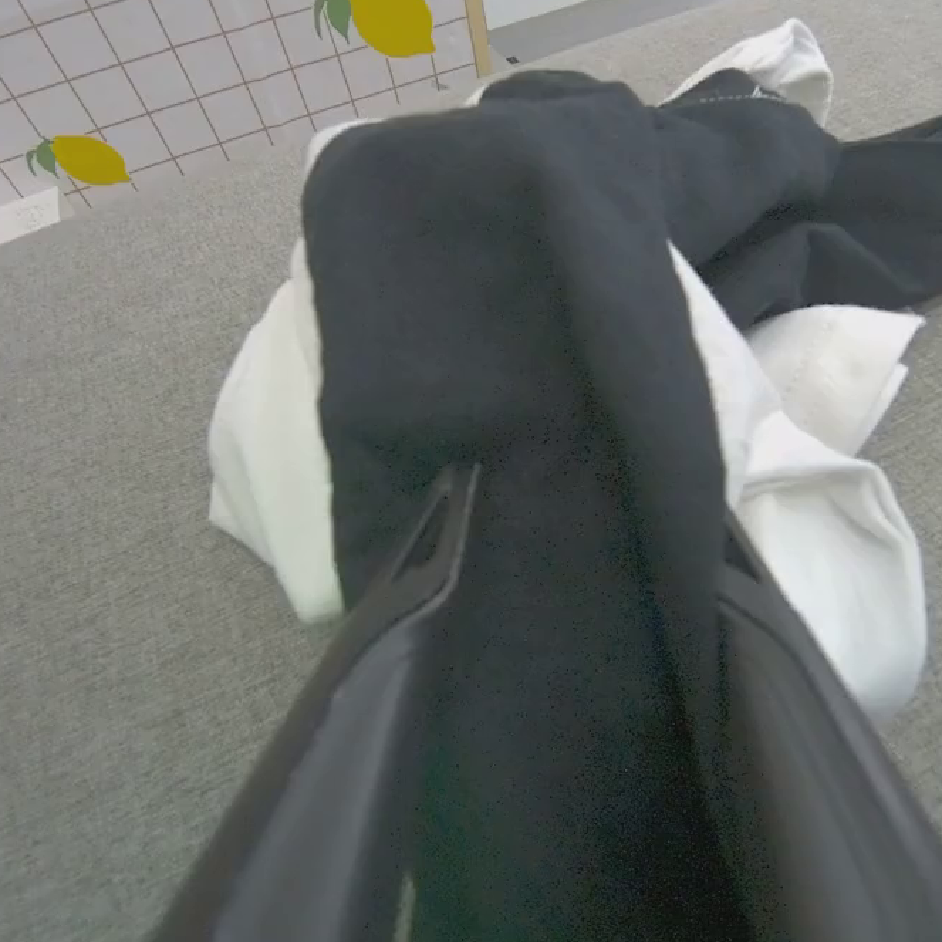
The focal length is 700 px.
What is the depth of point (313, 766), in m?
0.065
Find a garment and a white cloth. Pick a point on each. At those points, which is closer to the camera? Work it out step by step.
Garment: pixel (559, 233), depth ≈ 10.2 cm
White cloth: pixel (806, 378), depth ≈ 15.7 cm
Depths: 10.2 < 15.7
Answer: garment
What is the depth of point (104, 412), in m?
0.195
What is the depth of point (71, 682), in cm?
14.8
